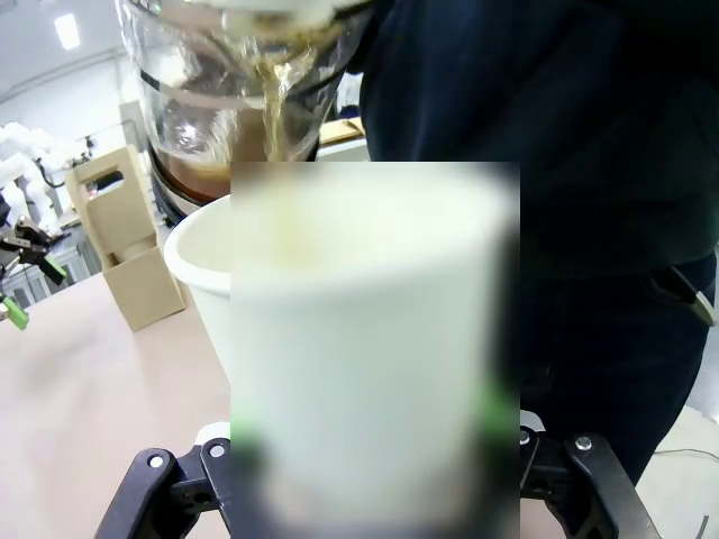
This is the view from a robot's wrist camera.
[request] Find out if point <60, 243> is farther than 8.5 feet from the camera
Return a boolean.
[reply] False
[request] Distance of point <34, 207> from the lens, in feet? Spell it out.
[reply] Seven feet.
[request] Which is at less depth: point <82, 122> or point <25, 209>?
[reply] Point <25, 209>.
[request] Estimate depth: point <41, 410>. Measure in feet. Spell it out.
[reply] One foot.
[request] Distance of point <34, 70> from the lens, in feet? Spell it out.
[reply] Twelve feet.
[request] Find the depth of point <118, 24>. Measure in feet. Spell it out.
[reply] Twelve feet.
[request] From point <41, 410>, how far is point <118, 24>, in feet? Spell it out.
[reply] Seventeen feet.
